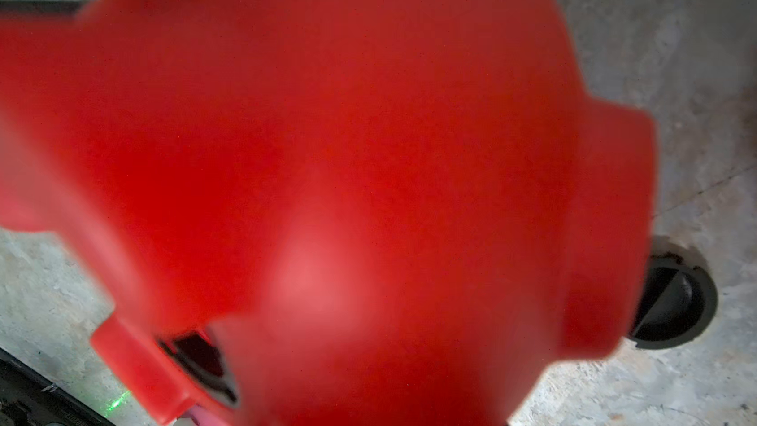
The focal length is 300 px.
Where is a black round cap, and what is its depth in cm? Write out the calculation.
Position in the image: (673, 301)
Opposite edges: (664, 348), (688, 264)
Apparent size = √((688 − 664)² + (348 − 264)²) = 87 px
Real size ≈ 3.1 cm
Depth = focal length × real size / apparent size = 300 × 3.1 / 87 = 10.7 cm
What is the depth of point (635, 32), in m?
0.098
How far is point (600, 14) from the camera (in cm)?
9.9
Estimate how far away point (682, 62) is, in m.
0.097
